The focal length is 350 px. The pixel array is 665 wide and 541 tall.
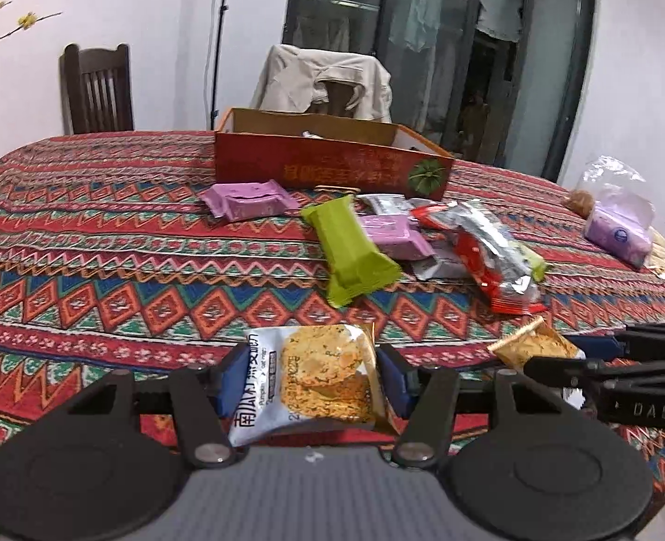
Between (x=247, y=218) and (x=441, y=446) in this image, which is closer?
(x=441, y=446)

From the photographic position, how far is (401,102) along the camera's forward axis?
2.05m

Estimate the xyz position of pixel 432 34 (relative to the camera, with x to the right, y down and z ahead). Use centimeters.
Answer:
(67.1, -153.1, 182.3)

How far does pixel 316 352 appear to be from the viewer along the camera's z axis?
0.14 meters

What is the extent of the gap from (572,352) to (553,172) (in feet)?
9.61

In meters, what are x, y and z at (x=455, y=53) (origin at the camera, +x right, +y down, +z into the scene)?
(0.841, -1.436, 1.887)

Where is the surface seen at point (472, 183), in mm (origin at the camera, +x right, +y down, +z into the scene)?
(275, -168, 629)

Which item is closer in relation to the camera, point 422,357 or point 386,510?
point 386,510

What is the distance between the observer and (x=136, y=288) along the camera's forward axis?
0.23 metres

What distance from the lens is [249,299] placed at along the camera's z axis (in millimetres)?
249

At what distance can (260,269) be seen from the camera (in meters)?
0.28

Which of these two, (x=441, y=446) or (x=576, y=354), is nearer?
(x=441, y=446)

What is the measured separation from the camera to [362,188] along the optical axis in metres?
0.46

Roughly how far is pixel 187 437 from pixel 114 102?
1.22 metres

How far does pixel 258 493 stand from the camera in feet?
0.16

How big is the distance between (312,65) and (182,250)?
1.19m

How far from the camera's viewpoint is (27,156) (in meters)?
0.45

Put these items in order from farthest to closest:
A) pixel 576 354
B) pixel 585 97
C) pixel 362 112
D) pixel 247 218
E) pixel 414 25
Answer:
pixel 585 97 → pixel 414 25 → pixel 362 112 → pixel 247 218 → pixel 576 354

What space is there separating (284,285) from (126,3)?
126.7 centimetres

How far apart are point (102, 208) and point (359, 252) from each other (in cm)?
29.1

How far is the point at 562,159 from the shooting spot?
2359 mm

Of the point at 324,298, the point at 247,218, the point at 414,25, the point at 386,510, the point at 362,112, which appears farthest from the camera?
the point at 414,25

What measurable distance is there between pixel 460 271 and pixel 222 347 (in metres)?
0.23
